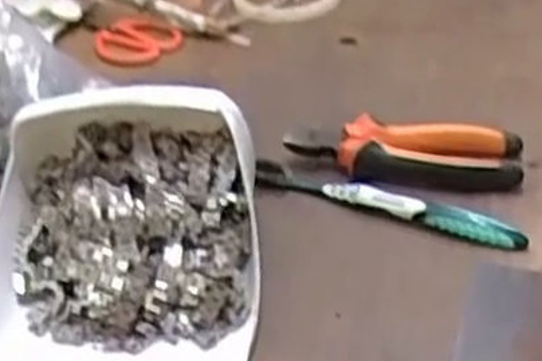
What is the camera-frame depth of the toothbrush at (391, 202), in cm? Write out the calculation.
Edge pixels: (256, 169), (528, 241)
Actual span across the line of sight ≈ 17.5 cm
Apparent span = √((528 − 256)² + (241 − 169)²) = 281 px
Focal length ≈ 990 px
Depth = focal length × actual span / apparent span = 990 × 17.5 / 281 = 61.7 cm
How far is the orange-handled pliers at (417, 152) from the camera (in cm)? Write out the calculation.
Edge pixels: (283, 140), (522, 164)
Actual span across the line of sight ≈ 15.7 cm
Apparent span = √((522 − 283)² + (164 − 140)²) = 240 px
Depth = focal length × actual span / apparent span = 990 × 15.7 / 240 = 64.8 cm
